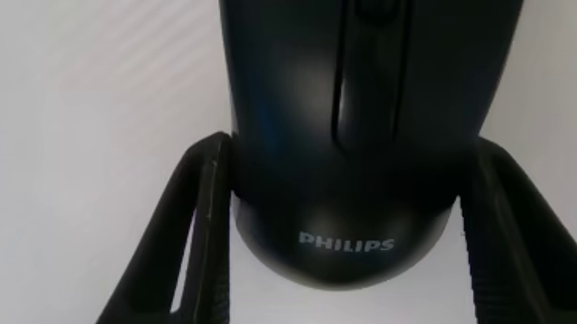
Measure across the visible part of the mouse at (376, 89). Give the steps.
True size: about 5.2 cm
Endpoints: (230, 89), (496, 89)
Apparent size = 496 - 230 = 266 px
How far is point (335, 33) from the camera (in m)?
0.088
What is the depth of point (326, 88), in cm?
9.3
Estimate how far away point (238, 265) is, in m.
0.201
